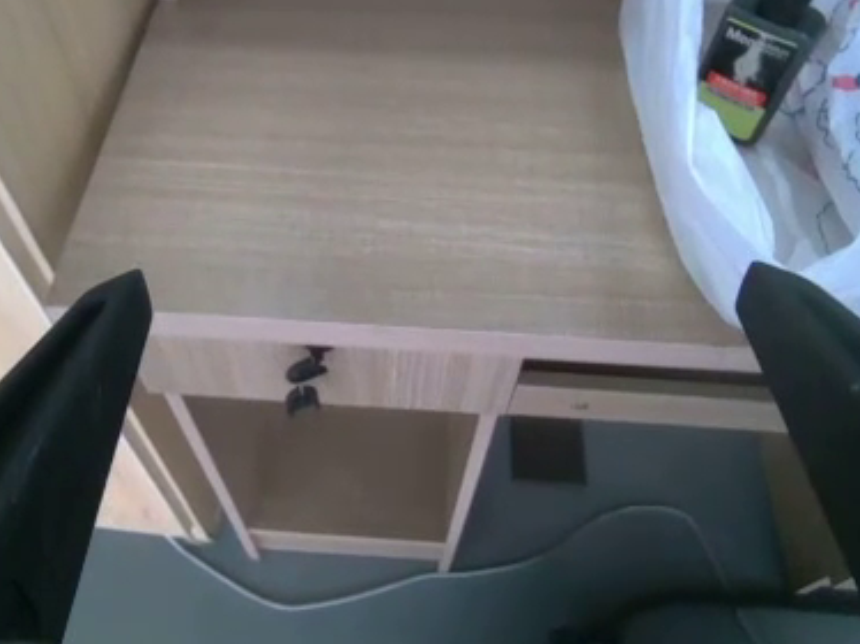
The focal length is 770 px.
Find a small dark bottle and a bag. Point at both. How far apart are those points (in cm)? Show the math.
Small dark bottle: pixel (771, 26), depth ≈ 50.1 cm
Bag: pixel (817, 201), depth ≈ 53.7 cm
Gap across the image ≈ 12.1 cm
Depth gap = 53.7 - 50.1 = 3.6 cm
Total distance = sqrt(gap across the image^2 + depth gap^2) = sqrt(12.1^2 + 3.6^2) = 12.6 cm
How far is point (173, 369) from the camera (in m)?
0.579
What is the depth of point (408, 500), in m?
1.037
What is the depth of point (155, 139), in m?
0.571
